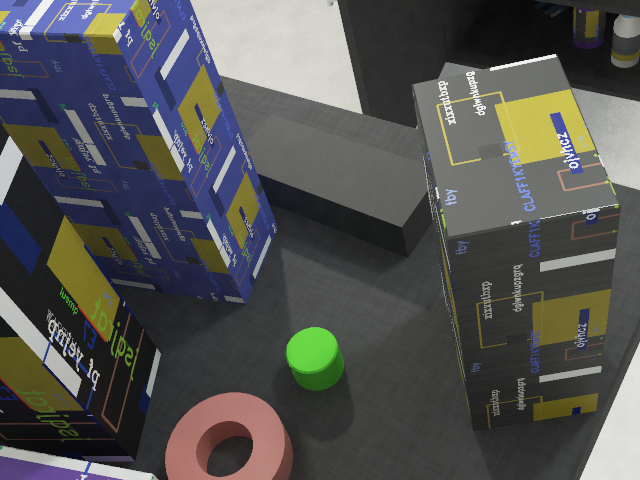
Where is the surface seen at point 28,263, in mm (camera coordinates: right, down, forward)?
(-133, 11, 373)

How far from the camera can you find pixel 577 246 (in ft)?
1.05

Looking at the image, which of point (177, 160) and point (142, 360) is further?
point (142, 360)

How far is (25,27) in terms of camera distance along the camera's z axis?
0.38 m

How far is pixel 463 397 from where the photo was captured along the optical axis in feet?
1.48

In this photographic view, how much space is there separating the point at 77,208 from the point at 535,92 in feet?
0.91

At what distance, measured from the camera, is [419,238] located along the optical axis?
0.52m

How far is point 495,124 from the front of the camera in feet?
1.12

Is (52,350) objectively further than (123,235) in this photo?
No

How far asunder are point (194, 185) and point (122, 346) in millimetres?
101

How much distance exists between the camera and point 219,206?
0.47 metres

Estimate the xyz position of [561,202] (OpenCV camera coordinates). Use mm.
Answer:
(91, -14, 309)

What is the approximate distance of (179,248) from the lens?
0.49 meters

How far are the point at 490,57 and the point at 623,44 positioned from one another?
0.25 m

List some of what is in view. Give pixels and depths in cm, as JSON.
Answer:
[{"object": "box", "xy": [519, 238], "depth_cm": 31.3}]

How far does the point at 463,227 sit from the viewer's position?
0.31m

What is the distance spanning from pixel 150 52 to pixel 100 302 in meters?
0.14

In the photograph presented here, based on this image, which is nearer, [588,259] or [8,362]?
[588,259]
